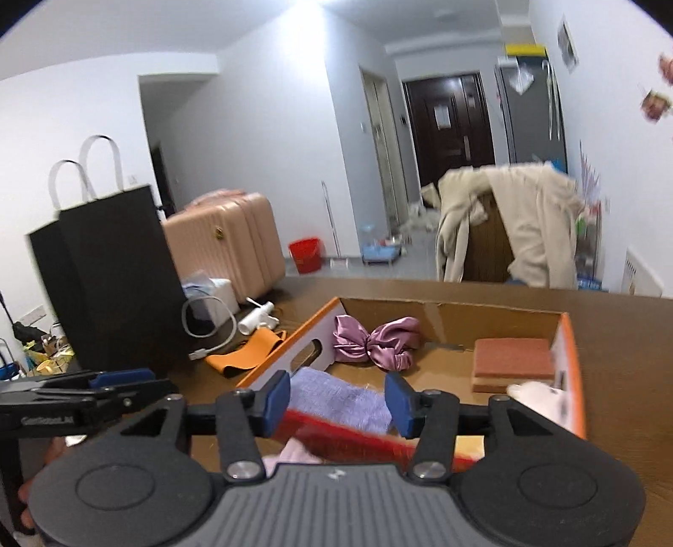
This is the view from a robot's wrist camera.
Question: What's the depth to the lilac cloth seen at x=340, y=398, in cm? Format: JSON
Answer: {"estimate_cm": 31.4}

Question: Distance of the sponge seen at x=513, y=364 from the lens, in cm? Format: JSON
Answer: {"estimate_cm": 30.8}

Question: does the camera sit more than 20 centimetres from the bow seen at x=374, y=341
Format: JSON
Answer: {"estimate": true}

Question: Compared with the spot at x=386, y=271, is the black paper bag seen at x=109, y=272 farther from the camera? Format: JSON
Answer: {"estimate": false}

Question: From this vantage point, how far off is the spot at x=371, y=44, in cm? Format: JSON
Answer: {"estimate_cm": 329.5}

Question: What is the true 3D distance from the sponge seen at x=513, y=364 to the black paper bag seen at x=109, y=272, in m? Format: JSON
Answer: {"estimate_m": 0.572}

